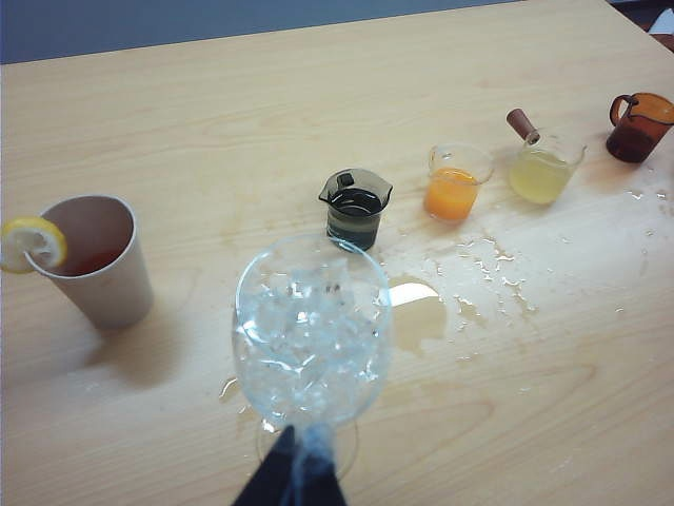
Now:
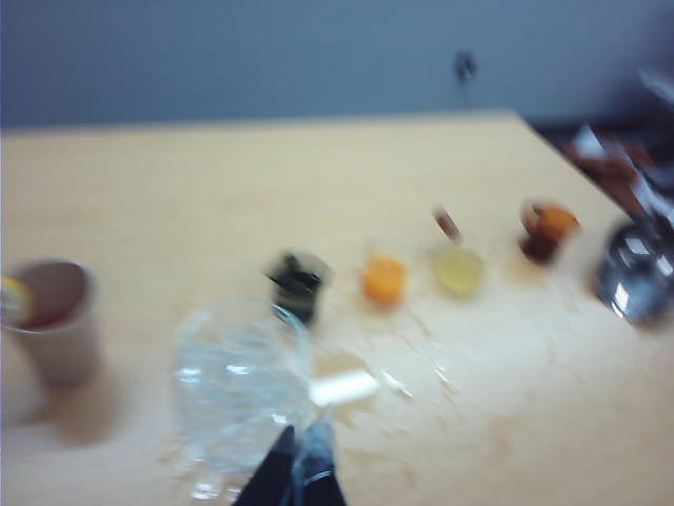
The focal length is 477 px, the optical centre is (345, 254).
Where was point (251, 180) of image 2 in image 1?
[289, 86]
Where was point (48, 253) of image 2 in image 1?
[85, 184]
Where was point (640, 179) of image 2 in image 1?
out of view
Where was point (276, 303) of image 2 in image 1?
[329, 225]
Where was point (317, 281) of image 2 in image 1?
[376, 201]
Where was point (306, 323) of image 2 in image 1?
[364, 245]
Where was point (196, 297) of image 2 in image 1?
[243, 223]
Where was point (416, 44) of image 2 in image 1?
out of view
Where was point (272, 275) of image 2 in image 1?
[326, 197]
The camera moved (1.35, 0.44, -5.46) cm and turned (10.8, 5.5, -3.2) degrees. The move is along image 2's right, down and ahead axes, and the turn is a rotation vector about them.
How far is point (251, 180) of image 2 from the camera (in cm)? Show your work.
Match in image 1: (289, 86)
Lens distortion: small
With the camera's turn undone = (289, 86) rotated by (-10.8, -5.5, 3.2) degrees = (252, 176)
Disparity in y = 176 - 180 = -4 px, too small to triangulate
Depth ≈ 67.8 cm
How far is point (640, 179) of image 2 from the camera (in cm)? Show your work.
Match in image 1: out of view, so can't triangulate
Depth ≈ 231.3 cm
